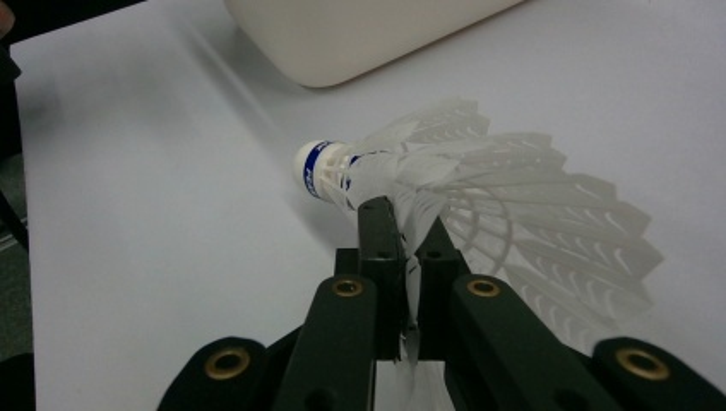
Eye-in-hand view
<question>The feather skirt at 480,180 is it farther from camera than the surface at 160,84? (yes/no)</question>
<answer>no</answer>
<question>whats closer to the camera the surface at 300,279 or the surface at 629,77</question>
<answer>The surface at 300,279 is closer.</answer>
<question>What's the straight distance from the feather skirt at 480,180 over to the surface at 389,202 in centimeters?</question>
<answer>6.1 centimeters</answer>
<question>Compared with the surface at 168,202, is the surface at 377,60 farther from the camera? (yes/no)</question>
<answer>yes</answer>
<question>I'm trying to tell which is farther from the camera, the surface at 654,124 or the surface at 389,202.</question>
<answer>The surface at 654,124 is the more distant one.</answer>
<question>distance the surface at 168,202 and the surface at 377,60
Use centimeters.</question>
<answer>My estimate is 15.1 centimeters.</answer>
<question>Straight-line distance, the surface at 629,77 to the surface at 300,279 in centimeters?</question>
<answer>Estimated: 21.6 centimeters.</answer>
<question>Estimate, in the real 3D scene, the distance from the surface at 654,124 to the surface at 160,84. Use centimeters.</question>
<answer>The distance is about 31.7 centimeters.</answer>
